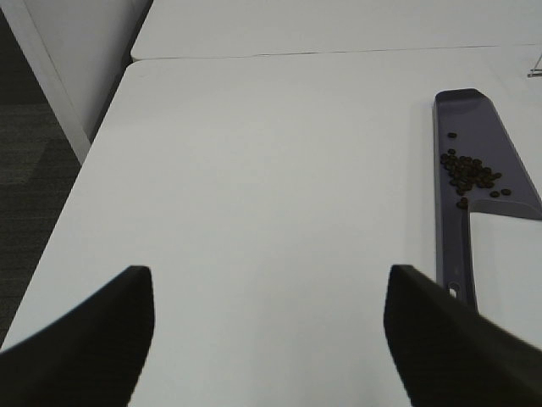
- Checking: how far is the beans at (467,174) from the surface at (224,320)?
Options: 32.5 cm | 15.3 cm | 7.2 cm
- 32.5 cm
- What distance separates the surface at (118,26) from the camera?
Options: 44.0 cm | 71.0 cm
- 71.0 cm
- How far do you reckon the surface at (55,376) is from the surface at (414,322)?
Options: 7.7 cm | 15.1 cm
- 7.7 cm
